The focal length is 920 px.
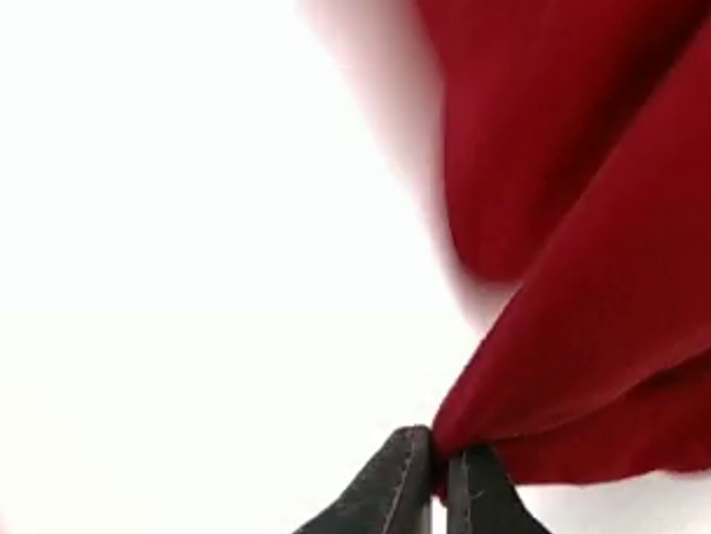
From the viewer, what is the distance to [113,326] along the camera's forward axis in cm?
33.8

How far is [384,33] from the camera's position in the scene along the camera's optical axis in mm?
318

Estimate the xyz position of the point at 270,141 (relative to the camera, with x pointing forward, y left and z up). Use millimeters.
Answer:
(328, 28, 43)

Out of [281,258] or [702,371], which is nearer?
[702,371]

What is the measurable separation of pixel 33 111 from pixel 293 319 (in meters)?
0.123

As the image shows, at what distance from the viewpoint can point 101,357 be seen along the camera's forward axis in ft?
1.112

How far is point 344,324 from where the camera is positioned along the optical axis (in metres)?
0.317

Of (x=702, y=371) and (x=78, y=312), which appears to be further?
(x=78, y=312)

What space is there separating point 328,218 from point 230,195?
36mm

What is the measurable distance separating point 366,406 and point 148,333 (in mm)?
83

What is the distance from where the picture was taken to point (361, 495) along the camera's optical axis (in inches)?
4.32

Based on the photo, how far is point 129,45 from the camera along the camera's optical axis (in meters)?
0.343

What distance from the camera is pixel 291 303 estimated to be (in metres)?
0.322

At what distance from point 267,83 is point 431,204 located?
72 mm

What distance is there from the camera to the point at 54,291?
1.131ft

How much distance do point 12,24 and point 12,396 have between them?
13.4 cm

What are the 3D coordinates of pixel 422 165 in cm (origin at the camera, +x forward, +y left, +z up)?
(31.3, -2.3, 3.4)

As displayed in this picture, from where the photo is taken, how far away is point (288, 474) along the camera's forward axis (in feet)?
1.046

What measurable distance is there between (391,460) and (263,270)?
20.6cm

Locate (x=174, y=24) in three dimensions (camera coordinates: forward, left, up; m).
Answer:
(0.339, 0.062, 0.084)
